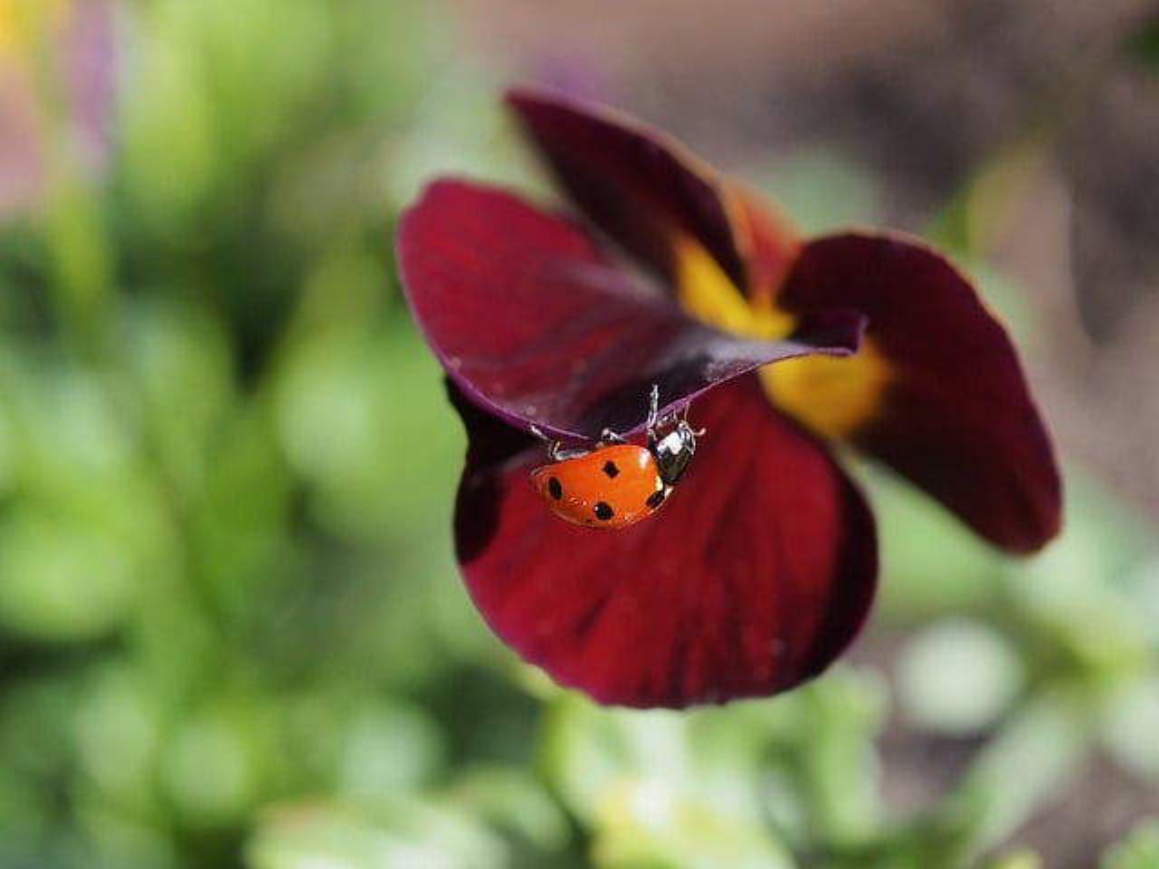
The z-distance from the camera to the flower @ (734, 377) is 11 cm.
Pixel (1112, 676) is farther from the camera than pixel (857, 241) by 5 cm.
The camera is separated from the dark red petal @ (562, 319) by 12 cm.
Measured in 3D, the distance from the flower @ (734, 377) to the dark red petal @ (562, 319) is 1 cm.
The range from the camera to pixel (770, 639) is 12 cm.
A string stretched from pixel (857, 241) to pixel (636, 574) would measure 2 cm.
